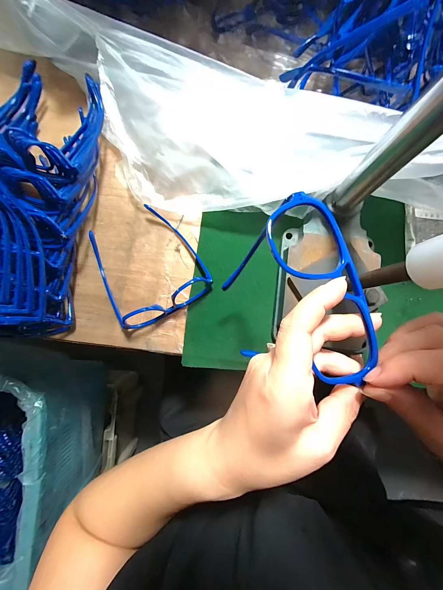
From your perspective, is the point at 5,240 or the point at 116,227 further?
the point at 116,227

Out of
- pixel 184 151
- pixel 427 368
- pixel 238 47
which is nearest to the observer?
pixel 427 368

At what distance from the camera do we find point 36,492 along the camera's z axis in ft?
1.360

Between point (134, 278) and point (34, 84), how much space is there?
283 mm

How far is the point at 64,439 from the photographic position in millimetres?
509

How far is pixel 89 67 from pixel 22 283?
27.8cm

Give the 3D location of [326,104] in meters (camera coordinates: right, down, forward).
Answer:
(0.108, -0.197, 0.251)

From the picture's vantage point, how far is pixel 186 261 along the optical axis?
32.1cm

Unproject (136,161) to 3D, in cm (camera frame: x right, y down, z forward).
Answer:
(-10.7, -16.8, 30.7)

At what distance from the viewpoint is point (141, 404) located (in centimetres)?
100.0

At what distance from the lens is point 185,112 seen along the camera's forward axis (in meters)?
0.286

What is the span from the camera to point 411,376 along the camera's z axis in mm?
125

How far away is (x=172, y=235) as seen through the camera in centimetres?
32.4

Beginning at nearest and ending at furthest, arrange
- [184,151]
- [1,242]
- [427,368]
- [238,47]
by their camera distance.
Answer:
[427,368] → [1,242] → [184,151] → [238,47]

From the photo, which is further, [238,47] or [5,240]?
[238,47]

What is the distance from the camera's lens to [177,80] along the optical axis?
27.8 centimetres

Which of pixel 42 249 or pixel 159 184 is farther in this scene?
pixel 159 184

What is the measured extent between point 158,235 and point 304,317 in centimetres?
25.3

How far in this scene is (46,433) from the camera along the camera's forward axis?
428mm

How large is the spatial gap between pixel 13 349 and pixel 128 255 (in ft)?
1.099

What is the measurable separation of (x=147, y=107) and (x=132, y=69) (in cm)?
4.2

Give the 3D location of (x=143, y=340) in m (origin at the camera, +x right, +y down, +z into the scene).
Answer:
(-0.101, 0.059, 0.316)

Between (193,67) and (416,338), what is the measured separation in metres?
0.339
